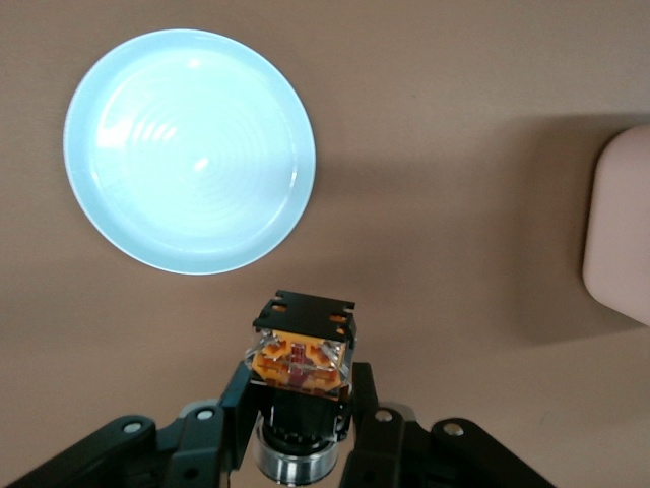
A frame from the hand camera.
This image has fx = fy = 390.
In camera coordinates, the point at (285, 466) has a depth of 0.130 meters.
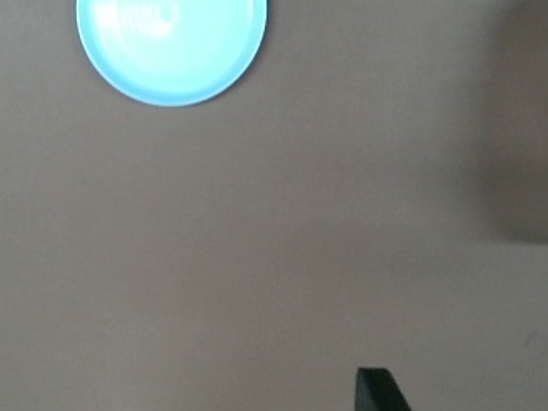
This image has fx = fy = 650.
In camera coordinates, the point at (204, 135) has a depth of 0.651 meters.
